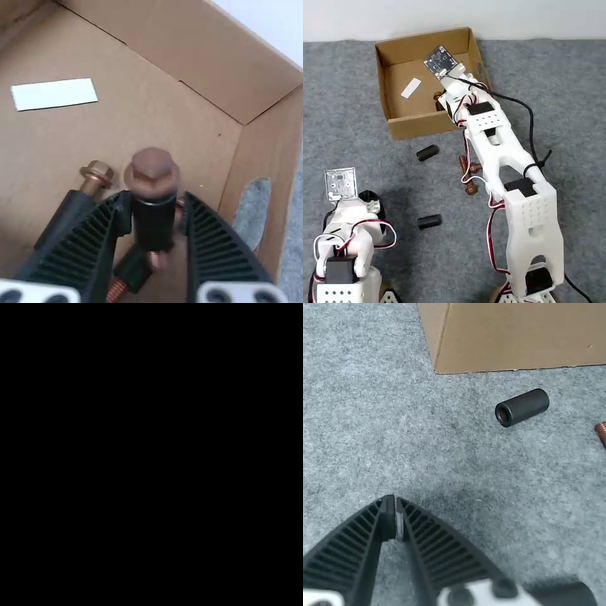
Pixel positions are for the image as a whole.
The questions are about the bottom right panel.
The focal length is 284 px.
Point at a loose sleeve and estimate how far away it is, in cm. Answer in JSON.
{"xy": [522, 407], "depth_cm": 19.8}
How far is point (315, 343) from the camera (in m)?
0.227
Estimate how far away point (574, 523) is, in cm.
18.2
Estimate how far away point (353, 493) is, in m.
0.178
